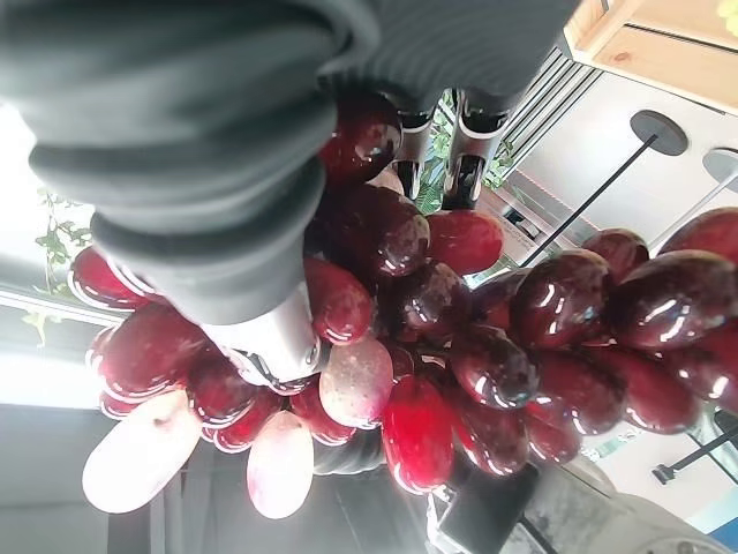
How much distance lies between the point at (220, 311) and the point at (164, 283), point to point in inches?
Approximately 0.5 inches.
Could you estimate how far the point at (415, 24) is from the camera in inches?
Approximately 2.5 inches.
how far away is the point at (328, 144) from the camera in this shot
(in inches)
Approximately 3.7 inches.
Could you estimate how much farther the point at (280, 424) is from the camera than the point at (220, 311) in inches?
Approximately 1.7 inches.
Please give distance of the point at (328, 144) from the point at (368, 80). (in inches)
Approximately 0.7 inches.
Which is nearest the camera out of the point at (164, 283) and the point at (368, 80)?
The point at (164, 283).
Looking at this photo, what's the depth of the point at (142, 304) in inches?
Approximately 4.1 inches.
dist the point at (142, 304) to the point at (280, 424) in inches?
Approximately 2.1 inches.
